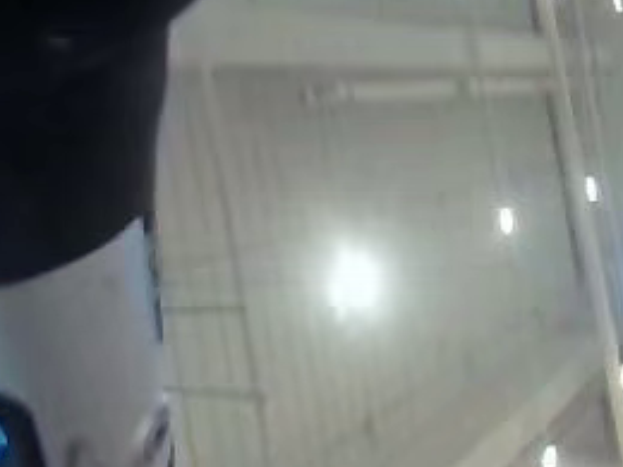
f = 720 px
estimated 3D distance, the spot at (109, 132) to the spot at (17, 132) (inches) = 0.4
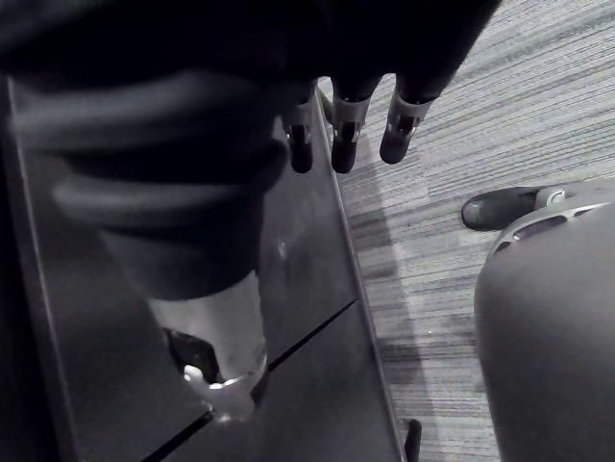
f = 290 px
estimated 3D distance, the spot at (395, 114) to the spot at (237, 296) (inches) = 4.7
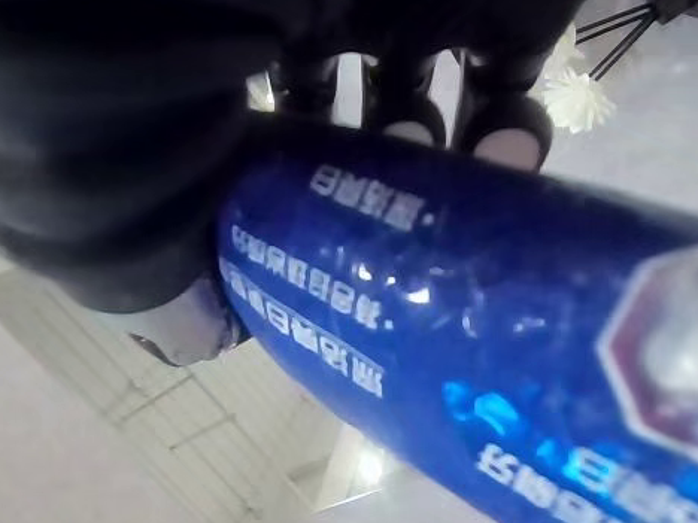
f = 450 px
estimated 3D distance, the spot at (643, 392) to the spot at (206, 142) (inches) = 2.5
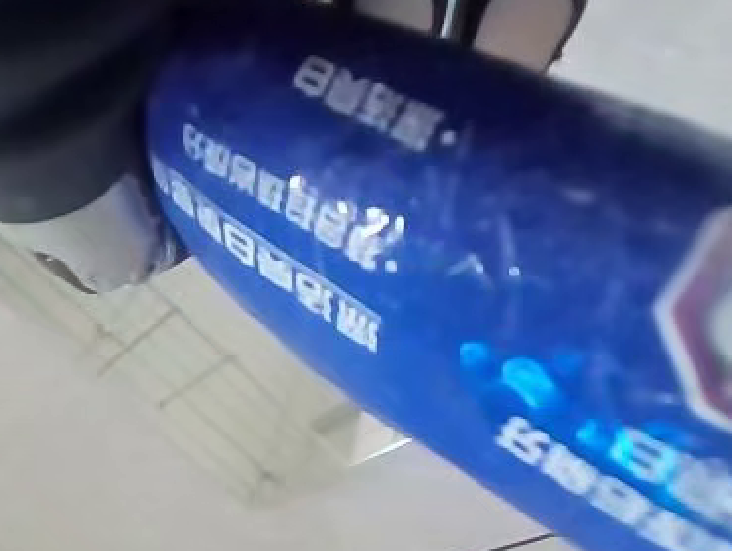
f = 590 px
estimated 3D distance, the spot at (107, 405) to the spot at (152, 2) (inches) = 29.9
